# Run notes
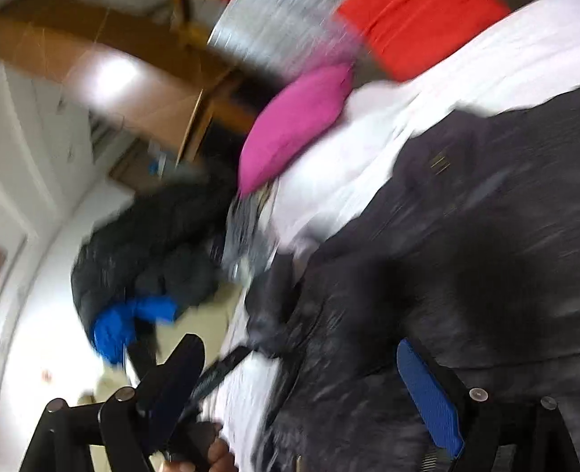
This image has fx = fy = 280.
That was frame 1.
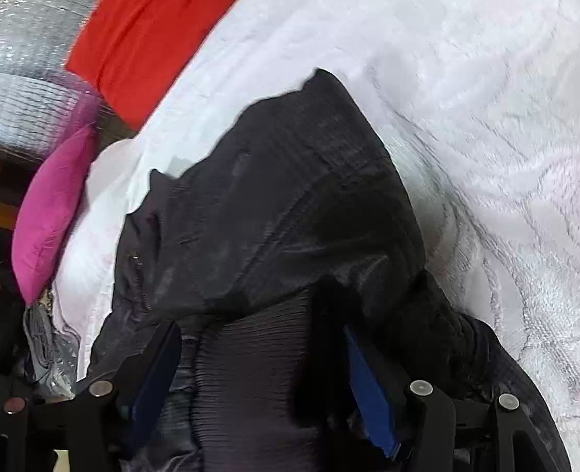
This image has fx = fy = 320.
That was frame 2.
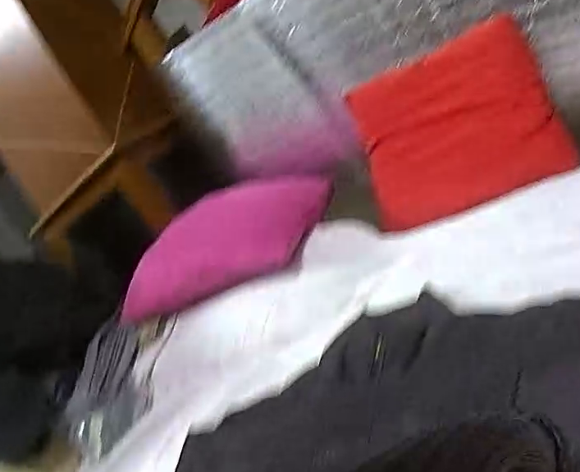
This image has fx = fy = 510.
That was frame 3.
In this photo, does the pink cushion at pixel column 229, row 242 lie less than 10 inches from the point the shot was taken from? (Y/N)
N.
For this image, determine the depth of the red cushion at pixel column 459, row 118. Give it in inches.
35.2 inches.
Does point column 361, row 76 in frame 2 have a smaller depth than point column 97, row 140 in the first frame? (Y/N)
Y.
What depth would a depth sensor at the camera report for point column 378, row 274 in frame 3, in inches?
29.0 inches.
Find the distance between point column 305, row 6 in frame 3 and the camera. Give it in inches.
41.6 inches.
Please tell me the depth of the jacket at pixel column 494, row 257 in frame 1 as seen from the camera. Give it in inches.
6.8 inches.
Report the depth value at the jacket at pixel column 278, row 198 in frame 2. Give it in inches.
6.0 inches.
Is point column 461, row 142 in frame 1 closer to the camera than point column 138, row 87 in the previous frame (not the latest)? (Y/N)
Y.
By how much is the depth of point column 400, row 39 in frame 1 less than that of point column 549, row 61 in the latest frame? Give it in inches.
14.9 inches.
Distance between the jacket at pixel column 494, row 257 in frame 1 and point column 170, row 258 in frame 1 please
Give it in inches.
29.4 inches.
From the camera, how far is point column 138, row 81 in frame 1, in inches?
32.4 inches.
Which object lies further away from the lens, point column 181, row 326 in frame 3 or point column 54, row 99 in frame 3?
Point column 54, row 99 in frame 3.
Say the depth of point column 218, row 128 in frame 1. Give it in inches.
37.2 inches.
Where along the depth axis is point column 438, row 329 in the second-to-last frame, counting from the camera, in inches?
4.0 inches.
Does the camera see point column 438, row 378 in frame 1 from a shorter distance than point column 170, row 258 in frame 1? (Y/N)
Y.
